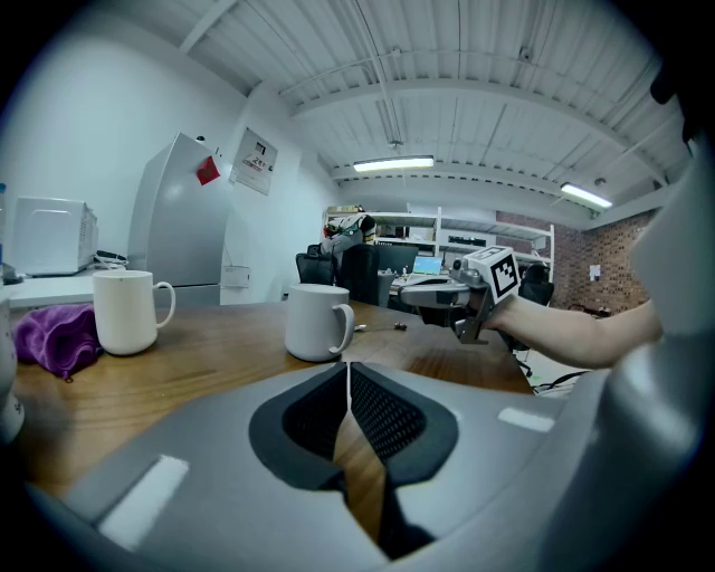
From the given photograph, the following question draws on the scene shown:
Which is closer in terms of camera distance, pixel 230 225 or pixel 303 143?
pixel 230 225

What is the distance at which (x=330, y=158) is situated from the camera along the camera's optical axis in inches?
90.16

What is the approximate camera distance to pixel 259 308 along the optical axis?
0.393m

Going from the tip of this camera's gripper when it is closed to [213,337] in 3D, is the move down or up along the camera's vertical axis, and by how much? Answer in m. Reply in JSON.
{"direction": "down", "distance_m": 0.027}

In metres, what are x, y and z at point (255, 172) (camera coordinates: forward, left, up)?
(1.221, 0.923, 1.018)

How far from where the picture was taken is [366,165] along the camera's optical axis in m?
1.905

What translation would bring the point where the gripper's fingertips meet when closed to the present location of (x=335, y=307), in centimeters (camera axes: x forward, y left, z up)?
(9.1, 3.4, 2.6)

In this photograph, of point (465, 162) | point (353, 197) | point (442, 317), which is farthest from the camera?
point (353, 197)

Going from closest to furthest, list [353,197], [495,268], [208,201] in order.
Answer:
[495,268] < [208,201] < [353,197]

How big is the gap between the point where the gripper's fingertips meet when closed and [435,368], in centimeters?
16.5

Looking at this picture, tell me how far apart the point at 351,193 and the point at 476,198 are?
2.089 meters

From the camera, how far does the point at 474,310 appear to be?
0.738ft

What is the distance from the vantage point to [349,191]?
9.172 feet

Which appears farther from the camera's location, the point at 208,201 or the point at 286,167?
the point at 286,167

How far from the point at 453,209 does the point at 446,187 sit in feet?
1.294

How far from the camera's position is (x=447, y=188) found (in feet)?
7.511

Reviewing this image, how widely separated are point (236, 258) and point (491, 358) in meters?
1.670

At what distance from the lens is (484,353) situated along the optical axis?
275 mm

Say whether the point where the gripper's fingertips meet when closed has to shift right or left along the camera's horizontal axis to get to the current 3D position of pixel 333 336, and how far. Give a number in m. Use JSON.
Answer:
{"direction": "left", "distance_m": 0.039}

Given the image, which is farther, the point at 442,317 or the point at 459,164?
the point at 459,164

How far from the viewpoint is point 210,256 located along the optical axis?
824 mm

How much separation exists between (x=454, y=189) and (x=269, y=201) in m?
2.621

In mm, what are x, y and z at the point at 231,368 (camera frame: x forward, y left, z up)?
(151, 140, -93)

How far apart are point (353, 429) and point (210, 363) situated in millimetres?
171

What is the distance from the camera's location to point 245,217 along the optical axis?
1.258m

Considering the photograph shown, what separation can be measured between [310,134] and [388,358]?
107.79 inches

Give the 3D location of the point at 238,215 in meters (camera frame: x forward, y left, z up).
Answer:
(1.192, 1.003, 0.591)
